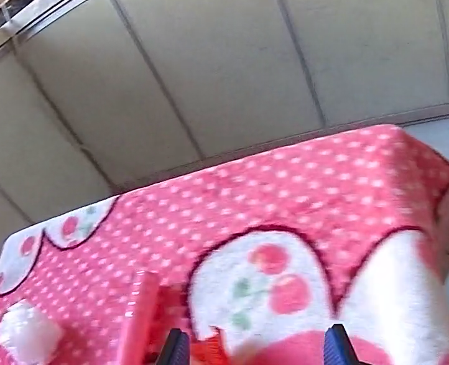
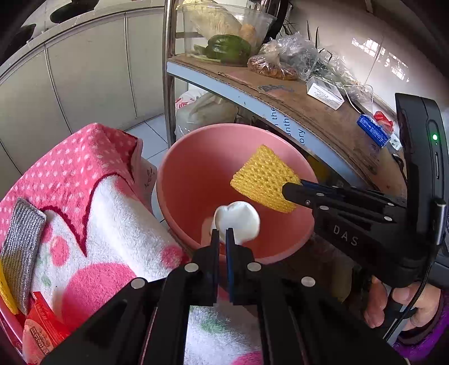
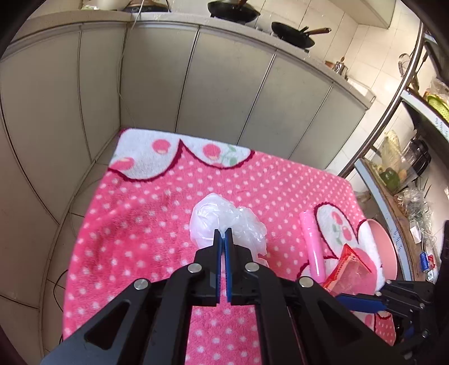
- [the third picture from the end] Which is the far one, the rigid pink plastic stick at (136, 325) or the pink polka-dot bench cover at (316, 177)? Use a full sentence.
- Between the rigid pink plastic stick at (136, 325) and the pink polka-dot bench cover at (316, 177), the object deeper in the scene is the pink polka-dot bench cover.
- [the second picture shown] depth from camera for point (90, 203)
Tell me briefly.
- Point (90, 203) has a depth from the camera of 13.2 cm.
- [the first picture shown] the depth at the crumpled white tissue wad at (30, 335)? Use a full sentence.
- From the lens, the crumpled white tissue wad at (30, 335) is about 28.2 cm away.
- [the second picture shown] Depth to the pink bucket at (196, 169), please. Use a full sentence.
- From the lens, the pink bucket at (196, 169) is about 29.9 cm away.
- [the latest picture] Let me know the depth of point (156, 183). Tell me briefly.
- The camera is separated from point (156, 183) by 21.3 cm.
